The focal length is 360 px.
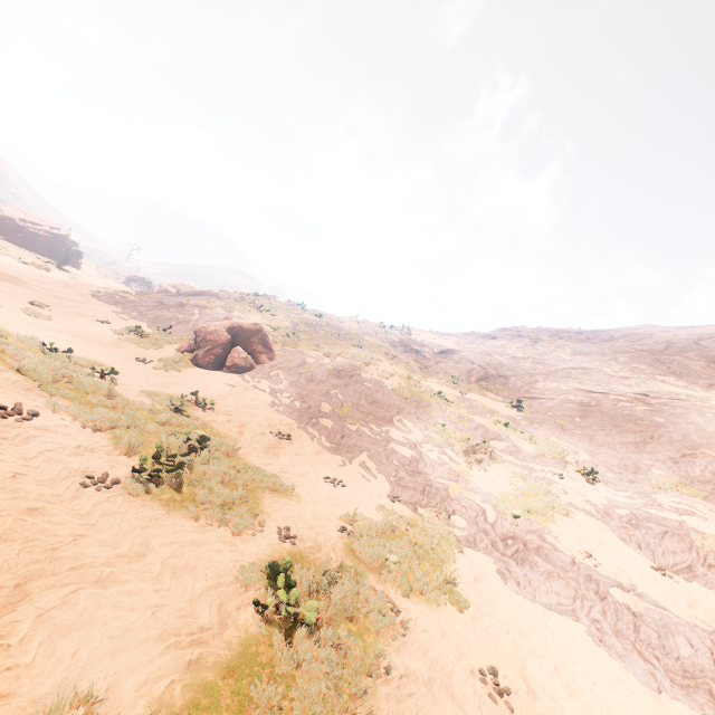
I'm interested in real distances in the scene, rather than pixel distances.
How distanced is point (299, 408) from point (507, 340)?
2721 cm

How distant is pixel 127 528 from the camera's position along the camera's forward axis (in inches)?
190

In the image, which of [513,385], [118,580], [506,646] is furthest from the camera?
[513,385]

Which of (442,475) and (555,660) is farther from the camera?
(442,475)

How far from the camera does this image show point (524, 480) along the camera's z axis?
12.0 m

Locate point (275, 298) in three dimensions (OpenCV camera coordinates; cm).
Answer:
(-742, -530, 3231)

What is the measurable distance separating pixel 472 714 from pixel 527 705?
1.22 metres

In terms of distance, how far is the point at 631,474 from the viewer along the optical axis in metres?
13.3

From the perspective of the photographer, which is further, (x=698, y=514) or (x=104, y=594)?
(x=698, y=514)

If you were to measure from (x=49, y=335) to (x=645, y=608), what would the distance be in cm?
1832

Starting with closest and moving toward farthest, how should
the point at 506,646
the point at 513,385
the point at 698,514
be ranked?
1. the point at 506,646
2. the point at 698,514
3. the point at 513,385

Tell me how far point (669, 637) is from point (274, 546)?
7.95 m

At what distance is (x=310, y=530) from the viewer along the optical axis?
714 centimetres

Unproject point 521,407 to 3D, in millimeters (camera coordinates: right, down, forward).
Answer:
(8634, 2623, 18859)

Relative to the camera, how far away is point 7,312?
1228 centimetres

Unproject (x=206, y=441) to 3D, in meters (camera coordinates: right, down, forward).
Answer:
(-3.54, 1.97, 8.36)

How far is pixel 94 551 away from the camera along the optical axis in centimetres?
421

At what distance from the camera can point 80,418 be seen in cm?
724

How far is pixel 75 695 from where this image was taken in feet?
8.98

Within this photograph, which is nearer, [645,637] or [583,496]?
[645,637]

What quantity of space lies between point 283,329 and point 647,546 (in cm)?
1987

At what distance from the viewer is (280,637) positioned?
4059 millimetres

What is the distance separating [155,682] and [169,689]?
0.14m
